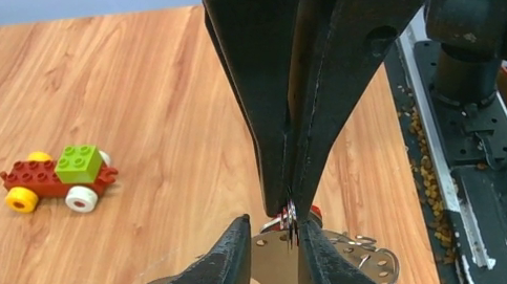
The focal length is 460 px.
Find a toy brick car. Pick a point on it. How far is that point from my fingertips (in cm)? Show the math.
Where the fingertips would meet: at (274, 226), depth ≈ 14.9 cm
Toy brick car: at (75, 179), depth ≈ 42.7 cm
Forward = object depth − fingertip depth = 42.7 − 14.9 = 27.8 cm
Right of the fingertips ≈ -19.1 cm
Down from the fingertips ≈ -1.2 cm
Total distance = √(forward² + right² + down²) = √(27.8² + (-19.1)² + (-1.2)²) = 33.8 cm
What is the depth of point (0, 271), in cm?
41.0
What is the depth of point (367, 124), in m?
0.48
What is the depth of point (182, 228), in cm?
42.1
